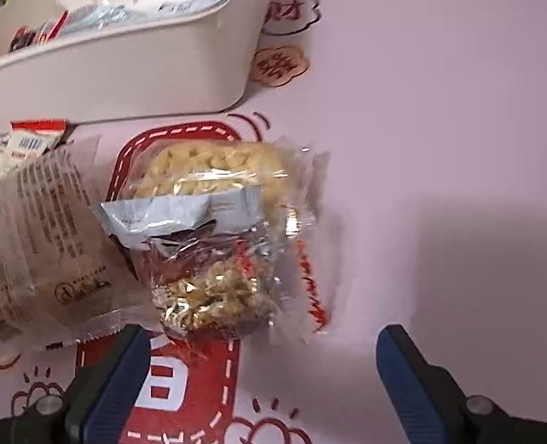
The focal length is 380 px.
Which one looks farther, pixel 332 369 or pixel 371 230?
pixel 371 230

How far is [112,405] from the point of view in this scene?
0.261 ft

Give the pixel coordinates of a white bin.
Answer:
(116, 78)

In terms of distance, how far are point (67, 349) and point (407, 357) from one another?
0.180 meters

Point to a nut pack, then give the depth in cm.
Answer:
(214, 286), 15.2 cm

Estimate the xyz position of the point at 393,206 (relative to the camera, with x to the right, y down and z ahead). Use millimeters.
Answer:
(68, -9, 204)

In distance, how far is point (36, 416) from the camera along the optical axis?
0.064 m

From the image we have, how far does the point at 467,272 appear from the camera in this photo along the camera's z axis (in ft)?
0.587

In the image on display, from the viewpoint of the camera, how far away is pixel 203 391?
164mm

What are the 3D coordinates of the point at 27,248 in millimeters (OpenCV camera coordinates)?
(-125, 13, 159)

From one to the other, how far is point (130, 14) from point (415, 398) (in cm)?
40.9

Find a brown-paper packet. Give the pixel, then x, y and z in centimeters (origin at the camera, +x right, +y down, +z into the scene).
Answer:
(42, 250), at (-11.5, 1.4, 16.0)

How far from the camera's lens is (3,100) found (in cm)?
24.3

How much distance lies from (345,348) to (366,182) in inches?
3.85

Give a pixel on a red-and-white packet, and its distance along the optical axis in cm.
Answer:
(24,146), 25.4 cm

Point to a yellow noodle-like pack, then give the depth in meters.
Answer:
(214, 170), 0.193 meters

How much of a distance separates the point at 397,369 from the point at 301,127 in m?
0.182

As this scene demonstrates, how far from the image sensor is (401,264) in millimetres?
186

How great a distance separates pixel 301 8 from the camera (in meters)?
0.333

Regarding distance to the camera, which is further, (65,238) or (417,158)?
(417,158)

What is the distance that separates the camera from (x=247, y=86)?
272 mm

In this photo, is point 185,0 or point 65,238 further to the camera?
point 185,0
